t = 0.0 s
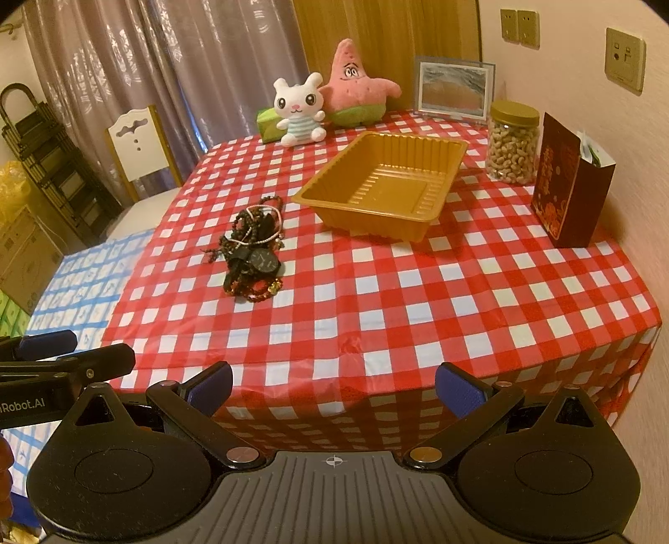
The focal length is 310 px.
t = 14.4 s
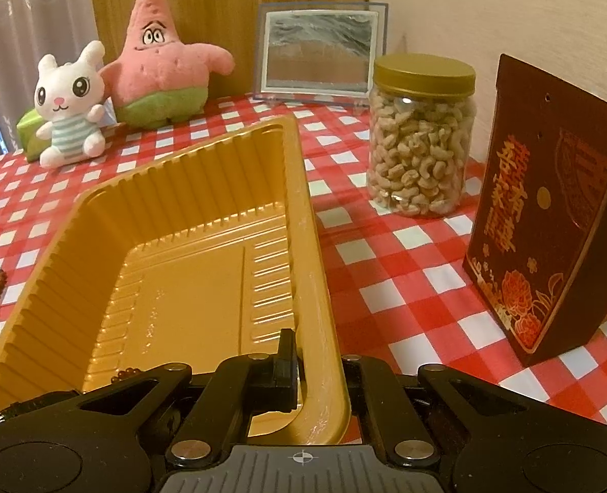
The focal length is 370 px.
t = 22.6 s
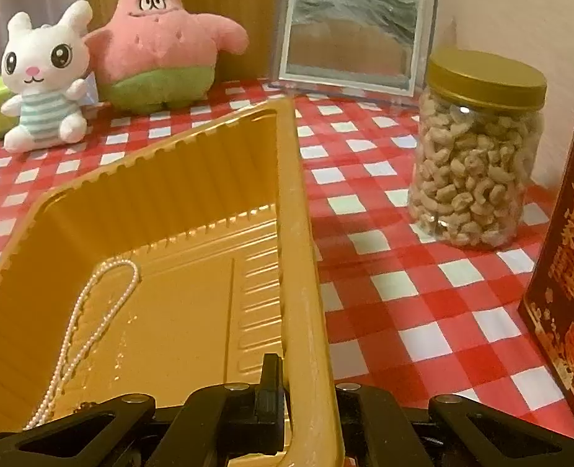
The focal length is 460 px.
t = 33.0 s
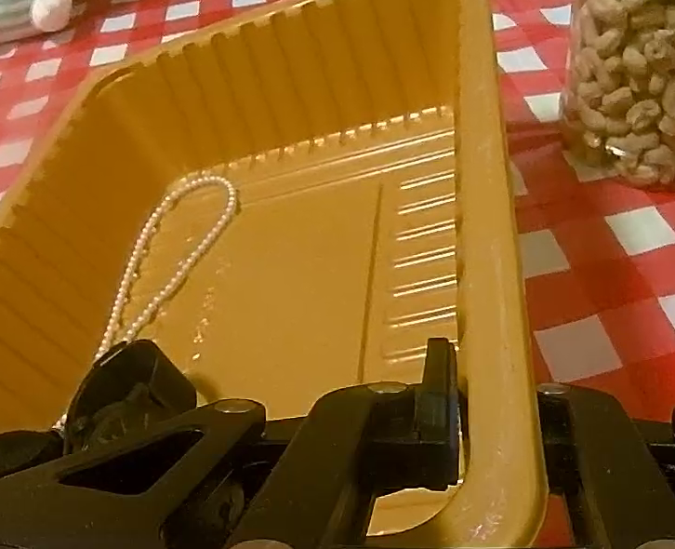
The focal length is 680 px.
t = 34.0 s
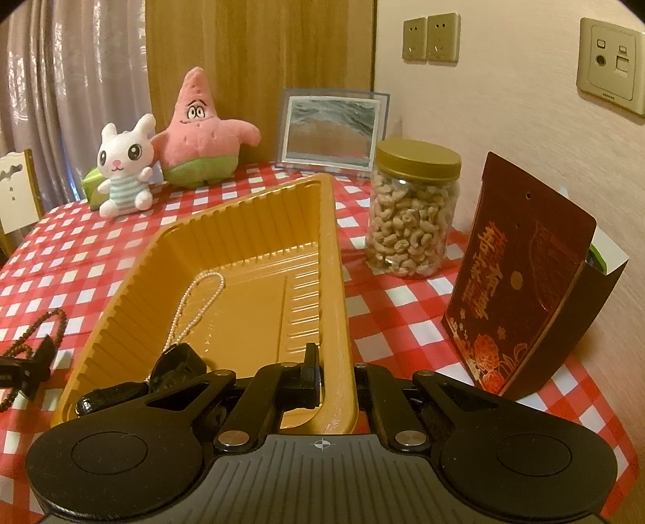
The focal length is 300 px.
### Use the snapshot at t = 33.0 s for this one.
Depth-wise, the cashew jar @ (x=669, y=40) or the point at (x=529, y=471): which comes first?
point at (x=529, y=471)

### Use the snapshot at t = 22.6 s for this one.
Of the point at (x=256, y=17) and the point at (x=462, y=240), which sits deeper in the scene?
point at (x=256, y=17)

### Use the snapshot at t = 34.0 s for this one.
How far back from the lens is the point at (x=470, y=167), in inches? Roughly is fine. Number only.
15

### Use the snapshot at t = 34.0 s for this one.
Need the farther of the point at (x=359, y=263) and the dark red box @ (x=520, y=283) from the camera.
point at (x=359, y=263)

